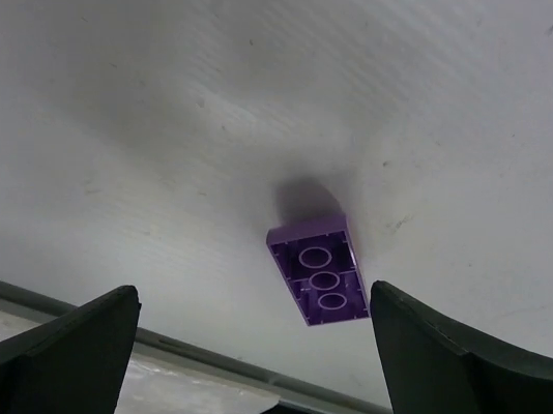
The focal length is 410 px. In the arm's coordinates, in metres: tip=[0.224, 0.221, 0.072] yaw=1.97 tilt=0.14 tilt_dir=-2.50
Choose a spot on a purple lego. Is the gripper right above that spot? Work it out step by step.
Purple lego: at (313, 250)
Going straight down, the gripper lands at: (259, 217)
Offset right in the image ~ 0.023 m
Offset up in the image ~ -0.003 m
Image right, in the arm's axes = (cos(yaw), sin(yaw)) = (cos(1.97), sin(1.97)) = (-0.389, 0.921)
Image up, in the arm's axes = (-sin(yaw), cos(yaw)) = (-0.921, -0.389)
Move = offset right * image right + offset up * image up = 0.023 * (-0.389, 0.921) + (-0.003) * (-0.921, -0.389) = (-0.006, 0.022) m
Goal = tip + move = (0.224, 0.221) + (-0.006, 0.022) = (0.218, 0.243) m
Distance to move = sqrt((-0.006)**2 + 0.022**2) = 0.023 m
Lined up (within 0.02 m)? 0.023 >= 0.02, so no
